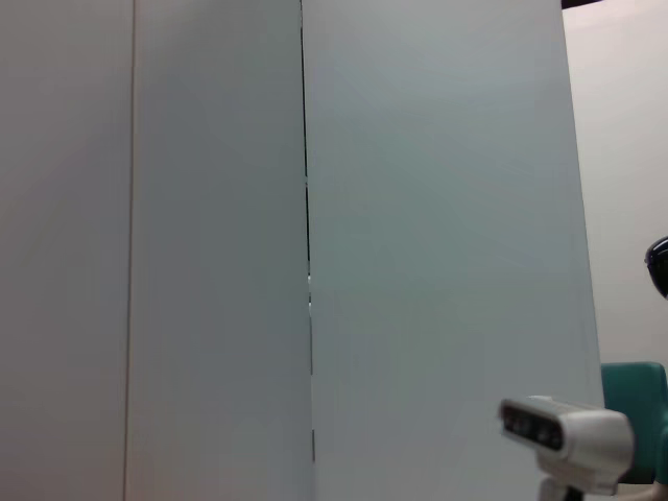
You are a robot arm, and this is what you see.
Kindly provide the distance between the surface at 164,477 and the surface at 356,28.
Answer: 70.6 cm
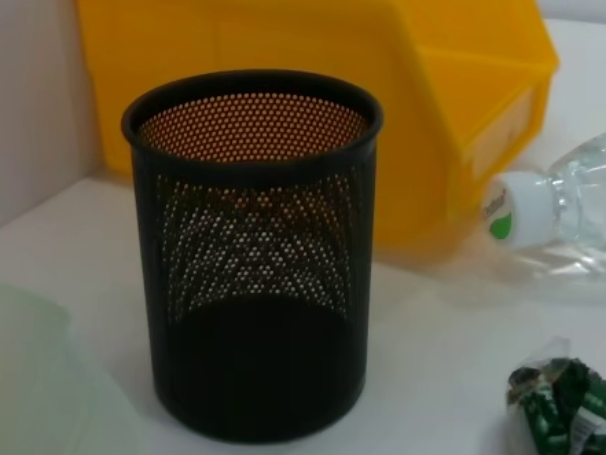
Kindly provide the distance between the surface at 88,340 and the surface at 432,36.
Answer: 24.8 cm
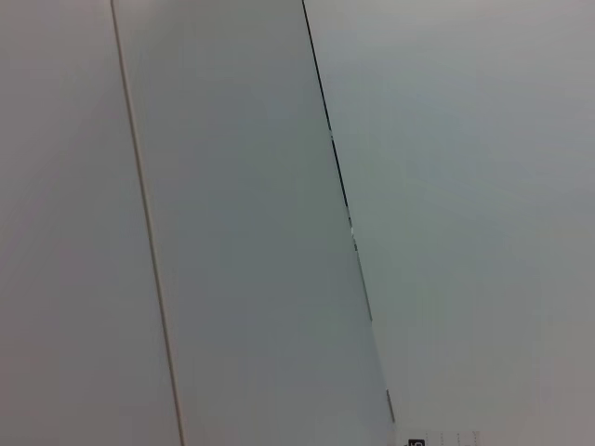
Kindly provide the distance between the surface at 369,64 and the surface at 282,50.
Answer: 13.1 cm
